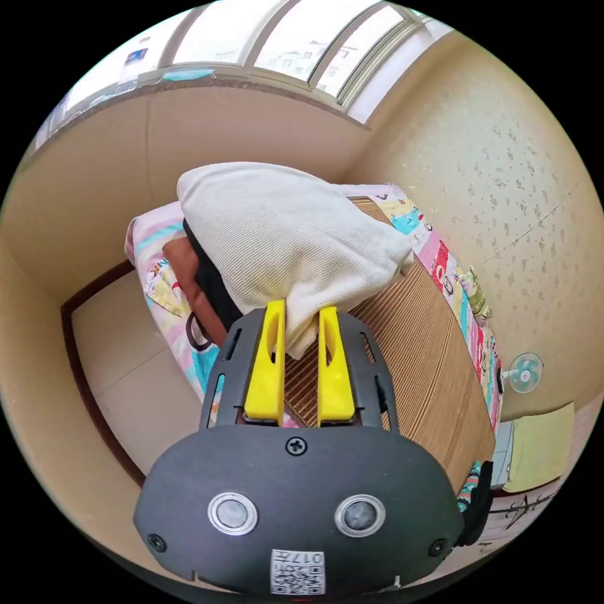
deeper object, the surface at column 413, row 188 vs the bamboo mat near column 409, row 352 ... The surface at column 413, row 188
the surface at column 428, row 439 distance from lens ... 433 millimetres
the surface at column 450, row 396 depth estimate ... 561 millimetres
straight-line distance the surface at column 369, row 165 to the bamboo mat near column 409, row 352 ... 1971 millimetres
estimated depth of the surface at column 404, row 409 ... 440 millimetres
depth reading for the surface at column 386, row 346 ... 497 millimetres
